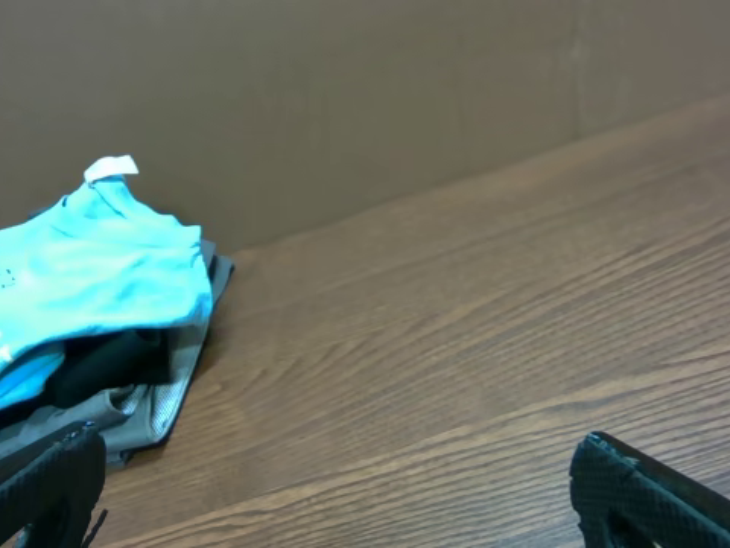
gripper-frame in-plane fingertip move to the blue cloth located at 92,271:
196 millimeters to the left, 95 millimeters down.
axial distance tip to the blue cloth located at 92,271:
277 millimeters.
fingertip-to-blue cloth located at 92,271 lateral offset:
196 millimeters to the left.
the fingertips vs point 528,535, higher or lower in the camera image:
Higher.
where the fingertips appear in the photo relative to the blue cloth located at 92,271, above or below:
Below.
